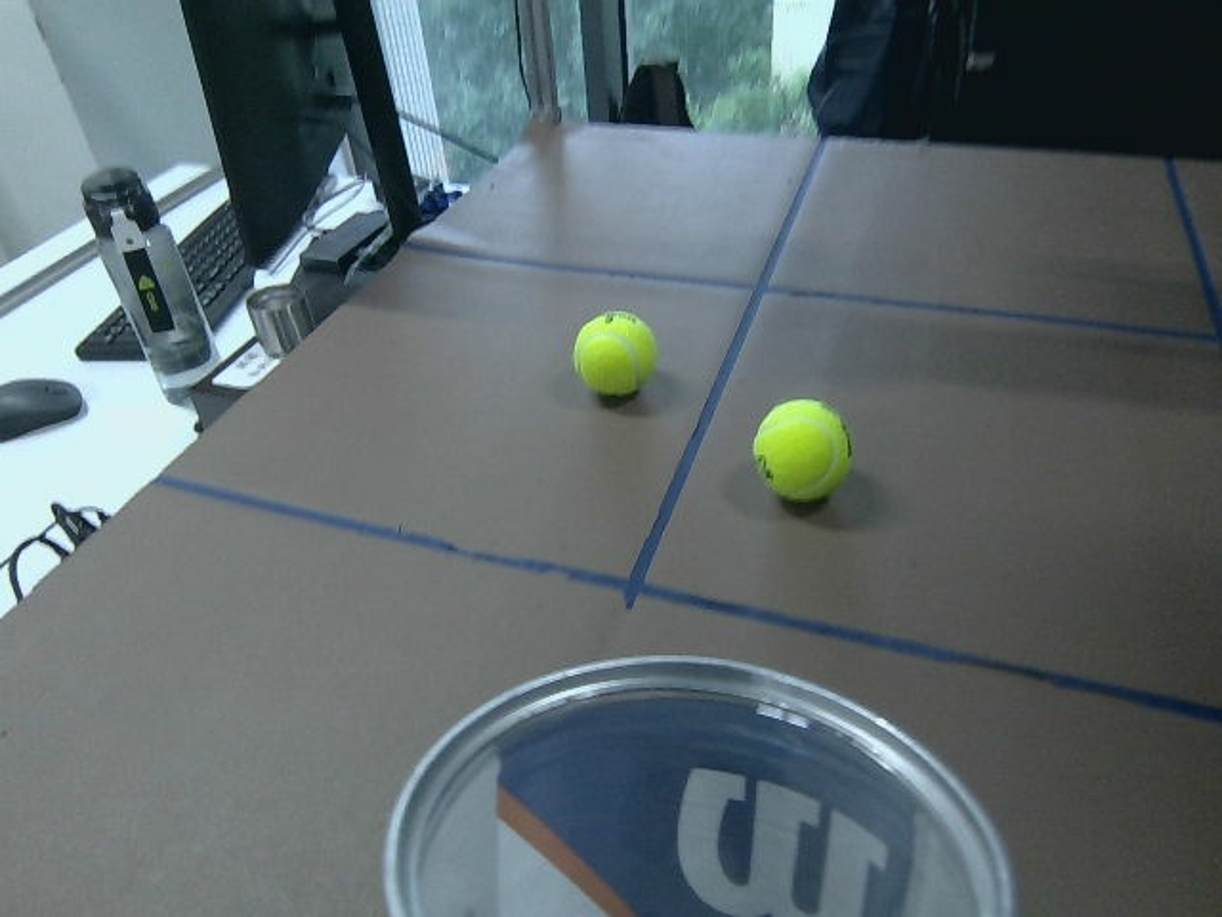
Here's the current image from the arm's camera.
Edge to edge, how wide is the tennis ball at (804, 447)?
Roughly 6.5 centimetres.
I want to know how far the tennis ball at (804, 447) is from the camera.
Depth: 59.6 centimetres.
